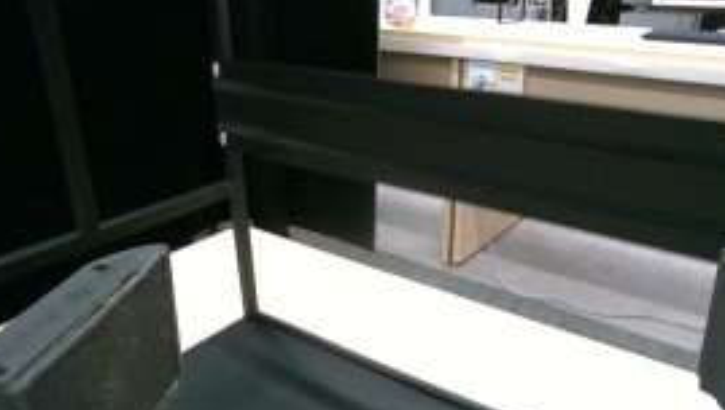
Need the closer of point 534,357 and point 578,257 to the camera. point 534,357
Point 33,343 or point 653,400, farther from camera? point 653,400
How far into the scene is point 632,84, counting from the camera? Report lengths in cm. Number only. 128.8
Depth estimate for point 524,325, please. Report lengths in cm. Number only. 46.1
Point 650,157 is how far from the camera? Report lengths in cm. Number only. 21.7
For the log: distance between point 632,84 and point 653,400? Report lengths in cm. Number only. 107.6
